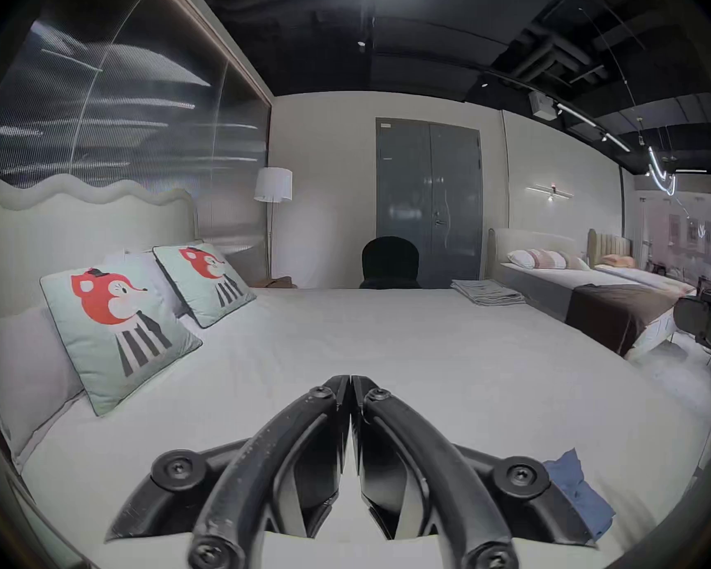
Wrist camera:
Operator: Tell me how far into the scene the point at (393, 118) sits, measured from the camera.
Robot: About 2.43m.
Operator: What is the distance between the camera and the point at (350, 92)?
Robot: I'd estimate 2.34m.
Operator: ok so the point at (347, 303) and the point at (418, 279), which one is further away from the camera in this shot
Robot: The more distant is the point at (418, 279).
Operator: In the actual world, the point at (347, 303) is how far from the point at (393, 118)?
Robot: Somewhere around 2.61m.
